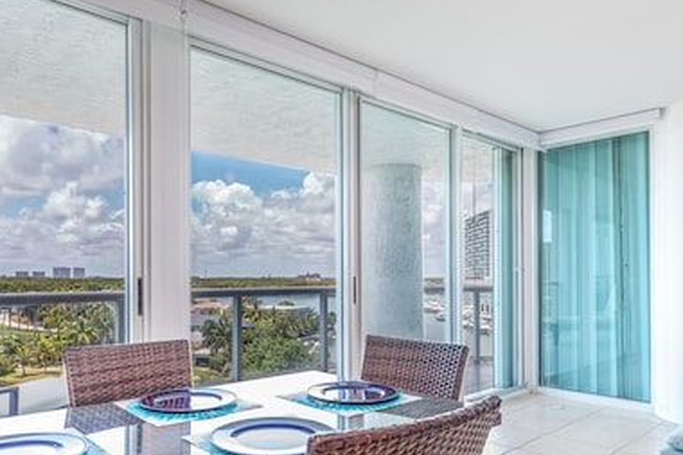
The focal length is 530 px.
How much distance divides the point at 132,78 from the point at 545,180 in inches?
158

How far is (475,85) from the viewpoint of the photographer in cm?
392

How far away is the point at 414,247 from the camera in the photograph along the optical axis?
4.00 metres

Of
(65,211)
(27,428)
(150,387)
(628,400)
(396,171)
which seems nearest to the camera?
(27,428)

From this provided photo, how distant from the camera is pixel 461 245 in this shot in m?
4.46

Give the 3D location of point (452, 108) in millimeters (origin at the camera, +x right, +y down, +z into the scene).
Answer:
(802, -869, 4210)

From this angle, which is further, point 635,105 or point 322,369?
point 635,105

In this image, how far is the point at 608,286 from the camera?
4.81 metres

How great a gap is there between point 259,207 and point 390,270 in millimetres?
1109

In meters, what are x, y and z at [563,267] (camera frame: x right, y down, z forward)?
(1.98, 0.38, 5.06)

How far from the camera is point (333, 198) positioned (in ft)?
11.3

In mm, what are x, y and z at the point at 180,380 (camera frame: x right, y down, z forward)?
(-623, 591, 1960)

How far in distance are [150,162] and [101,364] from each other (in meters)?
1.04

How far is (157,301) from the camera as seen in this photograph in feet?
7.88

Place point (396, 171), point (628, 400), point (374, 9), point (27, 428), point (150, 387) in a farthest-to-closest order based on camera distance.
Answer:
point (628, 400)
point (396, 171)
point (374, 9)
point (150, 387)
point (27, 428)

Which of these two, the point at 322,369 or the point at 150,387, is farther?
the point at 322,369

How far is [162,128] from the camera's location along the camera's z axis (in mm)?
2493

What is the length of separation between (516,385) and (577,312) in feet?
2.83

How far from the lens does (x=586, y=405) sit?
4696mm

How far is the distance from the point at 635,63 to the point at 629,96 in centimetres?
69

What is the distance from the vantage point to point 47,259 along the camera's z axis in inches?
88.1

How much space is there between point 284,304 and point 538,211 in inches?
116

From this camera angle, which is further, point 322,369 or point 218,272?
point 322,369
